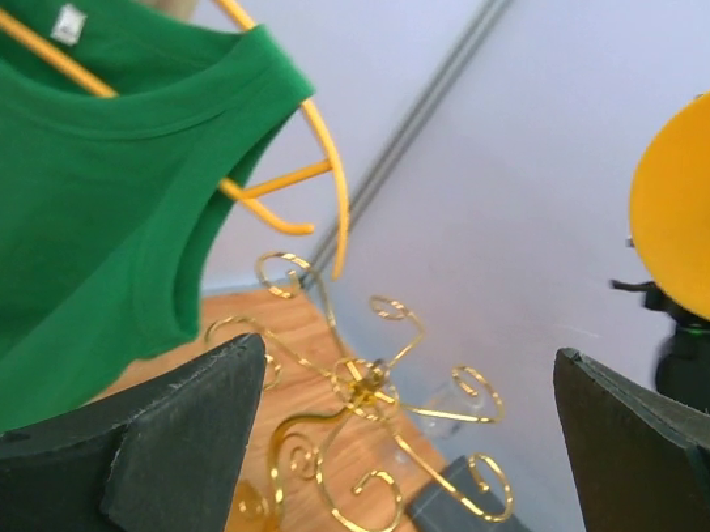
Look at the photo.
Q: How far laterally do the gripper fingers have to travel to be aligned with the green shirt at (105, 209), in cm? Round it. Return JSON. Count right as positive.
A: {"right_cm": -19}
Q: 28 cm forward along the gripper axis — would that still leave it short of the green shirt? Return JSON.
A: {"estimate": false}
